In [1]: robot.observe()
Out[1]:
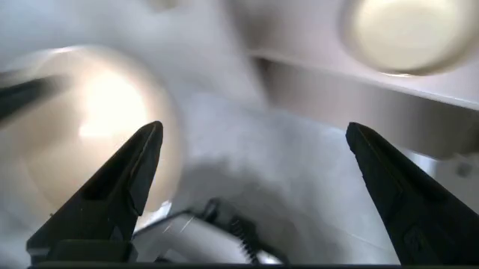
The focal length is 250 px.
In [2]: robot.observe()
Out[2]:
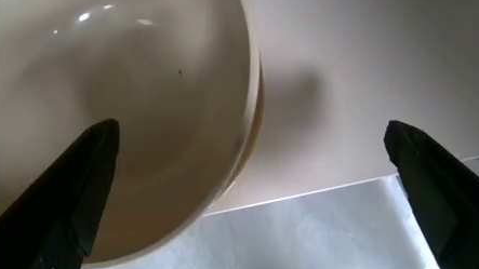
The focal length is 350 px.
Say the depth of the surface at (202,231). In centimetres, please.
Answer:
62.0 cm
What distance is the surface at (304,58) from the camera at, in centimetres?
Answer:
19.6 cm
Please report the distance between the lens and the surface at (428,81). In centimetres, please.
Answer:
19.2 cm
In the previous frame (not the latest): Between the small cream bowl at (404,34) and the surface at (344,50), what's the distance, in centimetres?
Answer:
8.3 cm
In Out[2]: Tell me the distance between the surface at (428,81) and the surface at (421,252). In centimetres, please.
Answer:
46.6 cm
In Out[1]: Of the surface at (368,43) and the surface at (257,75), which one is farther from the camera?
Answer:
The surface at (257,75)
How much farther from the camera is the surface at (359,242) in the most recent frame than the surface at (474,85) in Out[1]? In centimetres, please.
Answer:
25.7 cm
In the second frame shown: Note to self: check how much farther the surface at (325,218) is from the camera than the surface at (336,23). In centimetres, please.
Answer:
39.0 cm
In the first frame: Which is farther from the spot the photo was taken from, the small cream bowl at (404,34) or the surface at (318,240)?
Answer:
The surface at (318,240)
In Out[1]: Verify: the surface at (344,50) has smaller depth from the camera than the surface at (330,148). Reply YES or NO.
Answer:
YES
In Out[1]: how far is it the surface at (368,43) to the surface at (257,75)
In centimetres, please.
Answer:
18.4 cm
